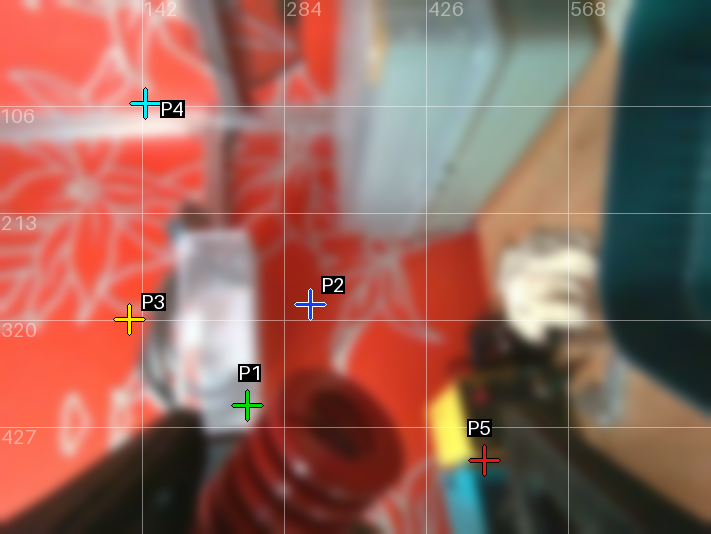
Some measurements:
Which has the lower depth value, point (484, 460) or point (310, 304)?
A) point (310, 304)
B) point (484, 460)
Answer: B
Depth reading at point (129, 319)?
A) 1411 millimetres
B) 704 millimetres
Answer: B
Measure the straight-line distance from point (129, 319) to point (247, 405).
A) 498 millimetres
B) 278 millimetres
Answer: B
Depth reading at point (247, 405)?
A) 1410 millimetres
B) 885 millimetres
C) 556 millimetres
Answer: C
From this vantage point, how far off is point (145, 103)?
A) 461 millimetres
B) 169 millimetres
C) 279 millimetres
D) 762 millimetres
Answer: D
